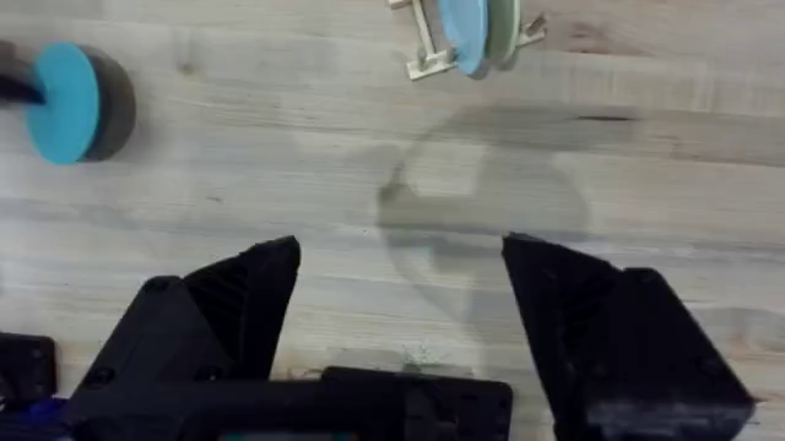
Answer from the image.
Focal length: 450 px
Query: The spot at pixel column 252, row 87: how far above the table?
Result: It's 0.0 cm up.
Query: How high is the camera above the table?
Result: It's 44.4 cm up.
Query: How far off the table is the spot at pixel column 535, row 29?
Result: Its height is 2.3 cm.
